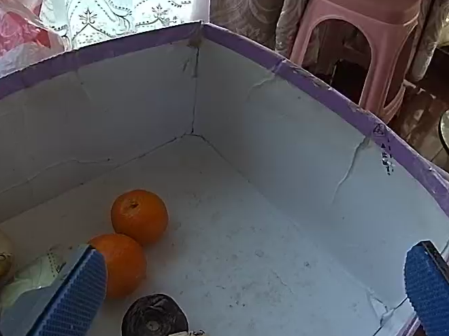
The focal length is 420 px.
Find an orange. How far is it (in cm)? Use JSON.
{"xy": [139, 214], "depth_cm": 27.1}
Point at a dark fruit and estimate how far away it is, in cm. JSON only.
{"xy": [154, 318], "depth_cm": 22.2}
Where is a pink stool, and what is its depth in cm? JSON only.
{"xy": [377, 5], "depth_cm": 97.6}
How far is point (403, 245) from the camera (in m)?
0.244
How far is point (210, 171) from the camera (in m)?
0.348
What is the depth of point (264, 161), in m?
0.325
